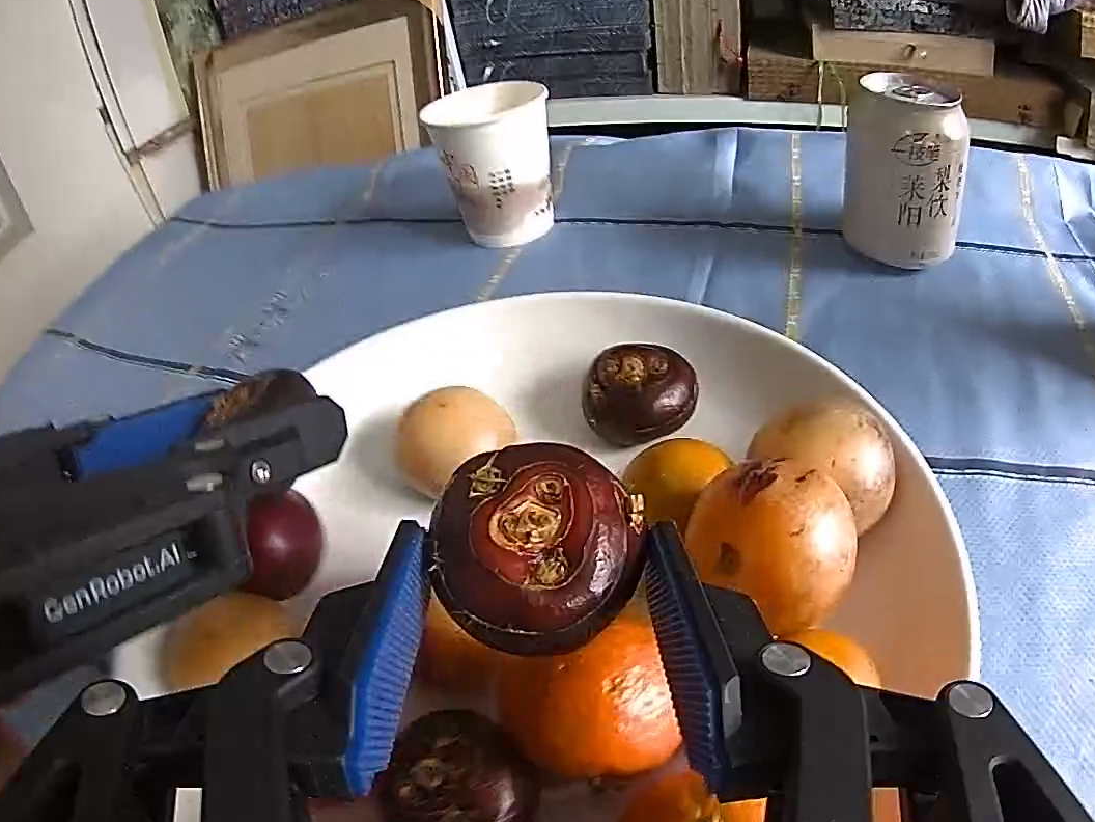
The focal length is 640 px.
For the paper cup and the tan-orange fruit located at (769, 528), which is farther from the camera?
paper cup
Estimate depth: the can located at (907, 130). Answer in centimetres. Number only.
24.1
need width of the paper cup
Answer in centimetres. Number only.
5.8
